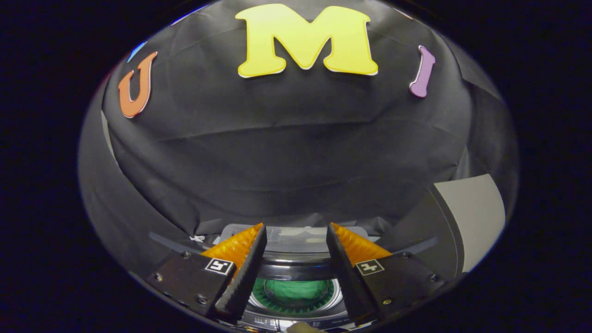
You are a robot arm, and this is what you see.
the point at 265,61 distance to camera: 27 cm.
farther target (the point at 232,267, the point at 210,210): The point at 210,210.
line length the point at 333,178 to the point at 398,198: 50 cm.
the point at 398,198 distance from lens: 73 cm.
d(the point at 210,210, the point at 334,158): 73 cm.
the point at 330,147/the point at 333,178 farther from lens: The point at 333,178.
